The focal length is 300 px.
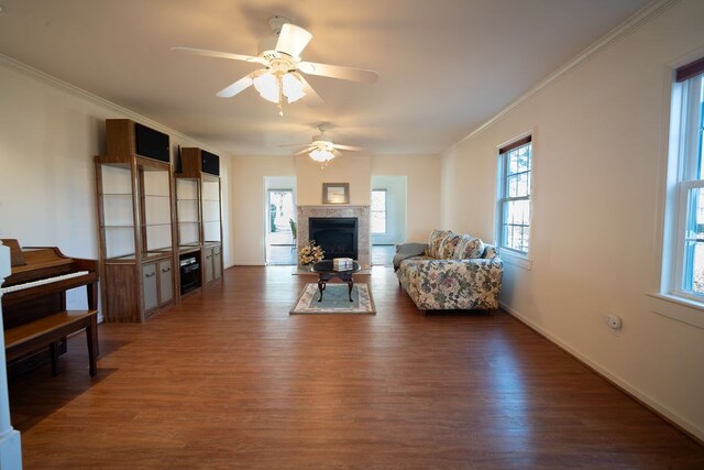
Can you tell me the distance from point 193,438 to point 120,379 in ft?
3.54

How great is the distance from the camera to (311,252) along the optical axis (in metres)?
4.68

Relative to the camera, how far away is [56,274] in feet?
7.78

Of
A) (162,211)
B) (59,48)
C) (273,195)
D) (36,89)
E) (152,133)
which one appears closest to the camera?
(59,48)

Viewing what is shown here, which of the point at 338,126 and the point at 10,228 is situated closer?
the point at 10,228

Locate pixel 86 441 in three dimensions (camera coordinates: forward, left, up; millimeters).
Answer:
(1695, 1508, -1174)

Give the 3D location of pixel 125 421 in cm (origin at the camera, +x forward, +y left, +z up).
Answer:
(186, 141, -116)

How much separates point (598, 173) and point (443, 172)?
4.54 meters

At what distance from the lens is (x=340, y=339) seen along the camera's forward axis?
3.01 metres

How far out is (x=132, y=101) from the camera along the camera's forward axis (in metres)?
3.54

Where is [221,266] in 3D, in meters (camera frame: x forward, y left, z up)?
(5.63, 2.46, -0.60)

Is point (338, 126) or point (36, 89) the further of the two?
point (338, 126)

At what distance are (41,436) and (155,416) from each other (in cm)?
58

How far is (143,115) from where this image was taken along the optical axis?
160 inches

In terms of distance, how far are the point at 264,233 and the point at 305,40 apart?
5730 mm

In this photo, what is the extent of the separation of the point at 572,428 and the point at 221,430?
209 cm

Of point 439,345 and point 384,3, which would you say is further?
point 439,345

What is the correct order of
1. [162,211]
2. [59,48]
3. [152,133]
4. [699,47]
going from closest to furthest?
[699,47] < [59,48] < [152,133] < [162,211]

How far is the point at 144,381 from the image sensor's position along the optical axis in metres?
2.29

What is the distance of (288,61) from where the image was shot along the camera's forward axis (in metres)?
1.97

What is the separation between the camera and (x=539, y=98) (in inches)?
123

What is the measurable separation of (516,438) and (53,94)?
483 cm

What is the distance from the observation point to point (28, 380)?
2309mm
